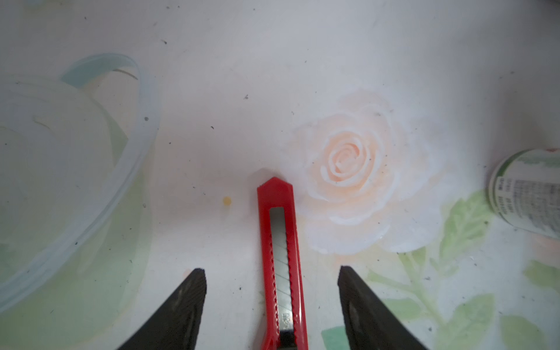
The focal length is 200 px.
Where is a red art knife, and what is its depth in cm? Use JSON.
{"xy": [286, 330], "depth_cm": 13.6}
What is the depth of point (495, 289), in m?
0.14
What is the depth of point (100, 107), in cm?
13.9
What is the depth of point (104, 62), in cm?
13.7
